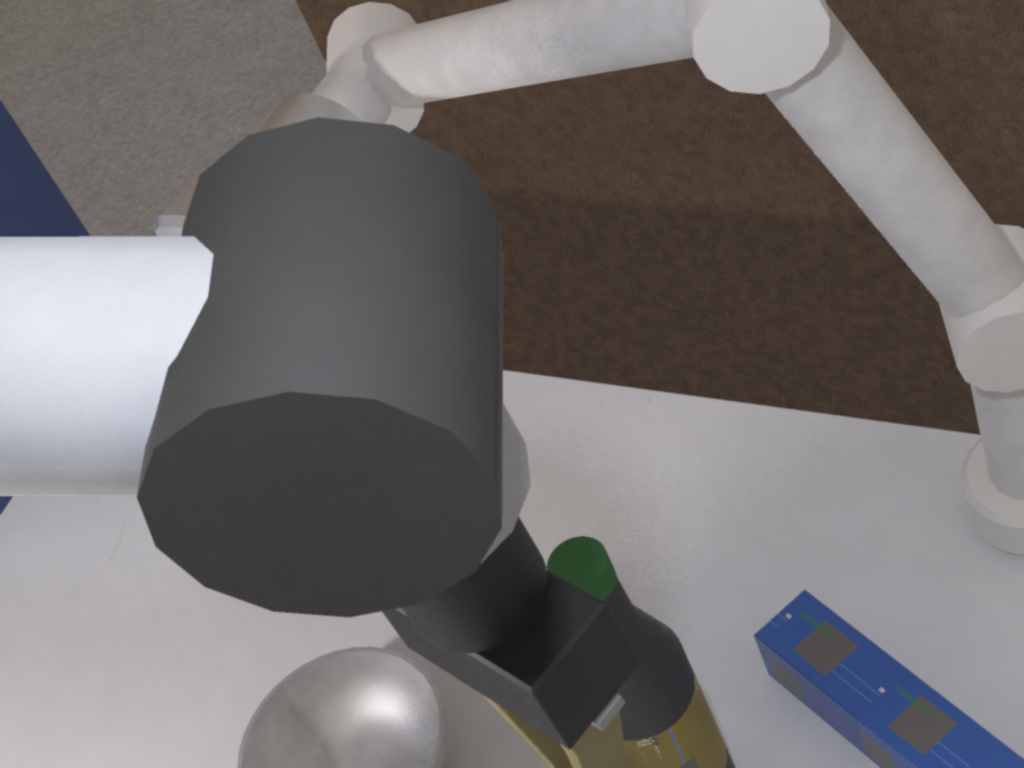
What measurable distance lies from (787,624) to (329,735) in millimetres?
294

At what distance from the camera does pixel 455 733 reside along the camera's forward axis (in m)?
1.135

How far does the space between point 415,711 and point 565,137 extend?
66.8 cm

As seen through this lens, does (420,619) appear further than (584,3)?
No

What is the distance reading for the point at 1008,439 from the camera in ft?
3.406

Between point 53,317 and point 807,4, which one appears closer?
point 53,317

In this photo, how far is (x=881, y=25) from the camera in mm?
1403

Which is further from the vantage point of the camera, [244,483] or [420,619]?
[420,619]

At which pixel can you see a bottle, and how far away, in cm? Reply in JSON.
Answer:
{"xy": [661, 677], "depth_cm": 93.7}

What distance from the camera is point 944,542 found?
1.116 meters

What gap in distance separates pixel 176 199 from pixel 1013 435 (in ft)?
1.602

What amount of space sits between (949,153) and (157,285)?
3.413 feet

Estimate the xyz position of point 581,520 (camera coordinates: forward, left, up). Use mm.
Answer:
(1212, -45, -88)

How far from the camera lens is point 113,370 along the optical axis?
54.4 centimetres

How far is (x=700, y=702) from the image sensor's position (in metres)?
0.976

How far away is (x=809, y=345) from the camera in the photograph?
1.742 meters

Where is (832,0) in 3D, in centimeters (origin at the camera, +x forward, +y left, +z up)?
(140.3, -23.9, 28.6)

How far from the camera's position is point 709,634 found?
112.5 cm
